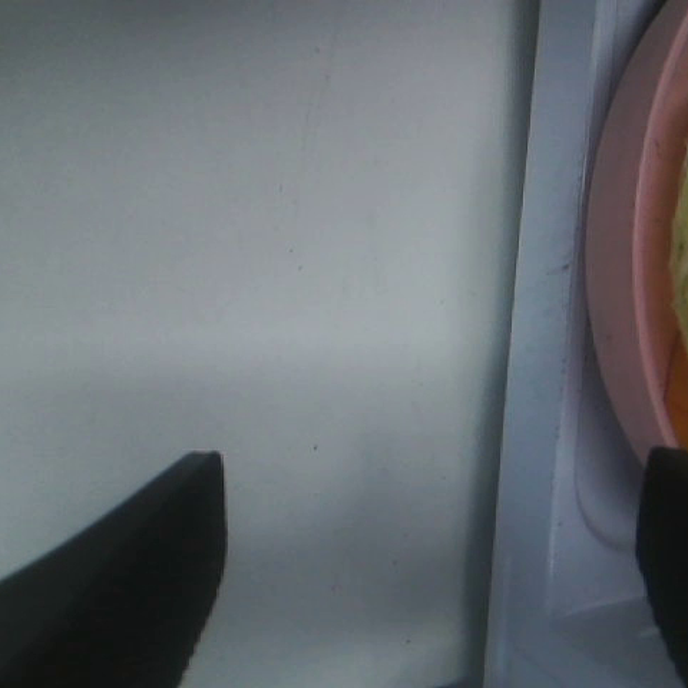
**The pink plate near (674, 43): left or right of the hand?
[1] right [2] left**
[1] right

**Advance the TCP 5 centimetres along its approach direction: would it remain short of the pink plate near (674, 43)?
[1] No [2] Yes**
[2] Yes

